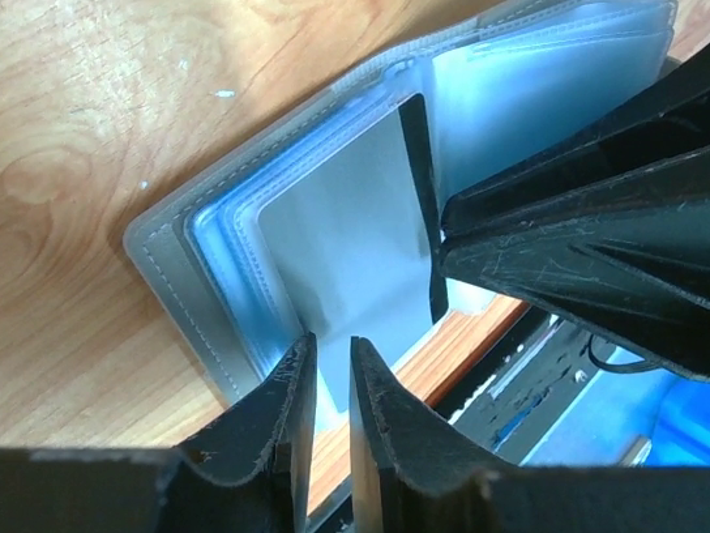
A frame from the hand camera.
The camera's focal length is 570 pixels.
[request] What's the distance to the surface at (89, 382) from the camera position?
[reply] about 12.3 centimeters
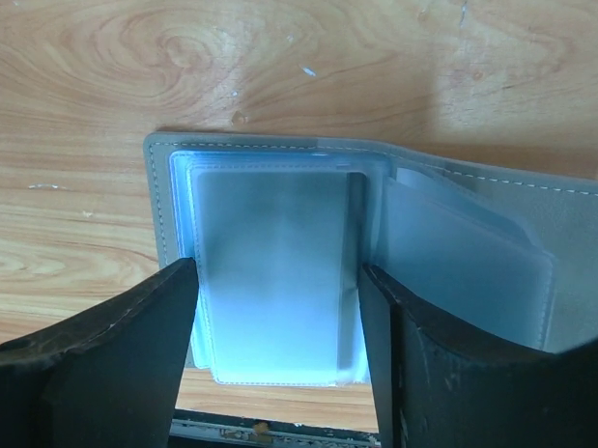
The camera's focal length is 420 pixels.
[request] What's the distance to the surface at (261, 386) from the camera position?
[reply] about 19.1 centimeters
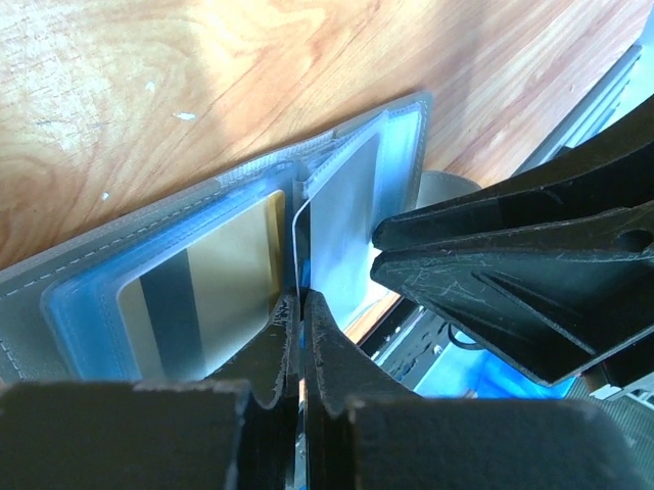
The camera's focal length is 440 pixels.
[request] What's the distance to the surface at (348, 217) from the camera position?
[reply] about 15.7 centimeters
